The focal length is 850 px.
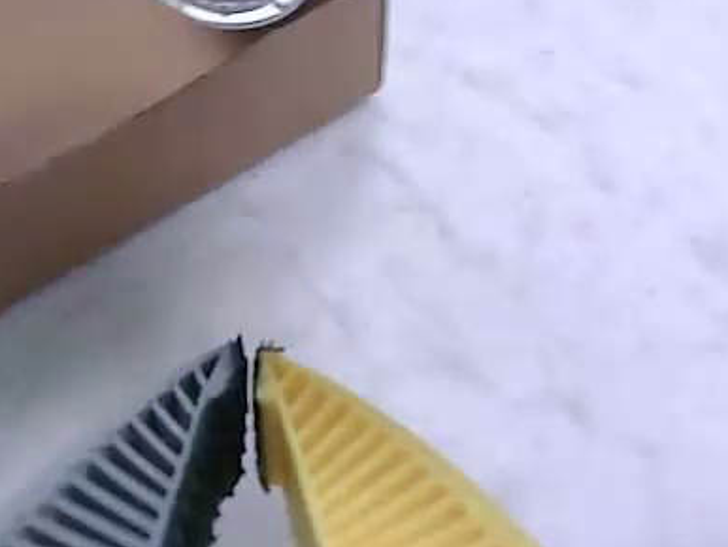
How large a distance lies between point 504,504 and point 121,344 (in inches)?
4.07

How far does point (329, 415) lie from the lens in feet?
0.385

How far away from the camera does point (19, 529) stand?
90mm

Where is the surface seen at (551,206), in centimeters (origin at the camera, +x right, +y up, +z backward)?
(5.2, 1.9, -24.2)

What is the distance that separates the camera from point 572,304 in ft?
0.756

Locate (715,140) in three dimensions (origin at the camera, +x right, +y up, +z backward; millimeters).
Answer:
(101, 39, -253)

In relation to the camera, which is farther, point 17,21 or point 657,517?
point 17,21

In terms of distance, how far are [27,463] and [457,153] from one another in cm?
14.3

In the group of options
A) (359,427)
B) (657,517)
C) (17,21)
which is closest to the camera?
(359,427)

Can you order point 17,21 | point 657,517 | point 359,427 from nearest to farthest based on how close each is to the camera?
point 359,427 < point 657,517 < point 17,21

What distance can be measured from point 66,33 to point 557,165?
15.6cm

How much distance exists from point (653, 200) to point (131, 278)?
0.481ft

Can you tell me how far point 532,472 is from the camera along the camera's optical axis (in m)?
0.212

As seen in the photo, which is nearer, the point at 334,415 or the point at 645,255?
the point at 334,415

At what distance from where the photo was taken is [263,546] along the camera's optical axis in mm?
201

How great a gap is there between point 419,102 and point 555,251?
0.198 feet

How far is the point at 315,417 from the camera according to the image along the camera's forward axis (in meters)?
0.117

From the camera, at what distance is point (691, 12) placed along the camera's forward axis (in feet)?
0.894

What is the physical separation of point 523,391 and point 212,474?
12.5 centimetres

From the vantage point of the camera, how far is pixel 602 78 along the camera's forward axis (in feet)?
0.856

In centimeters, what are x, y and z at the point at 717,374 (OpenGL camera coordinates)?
(8.8, -2.5, -22.4)

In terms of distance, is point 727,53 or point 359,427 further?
point 727,53

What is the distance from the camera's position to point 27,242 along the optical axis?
0.692ft
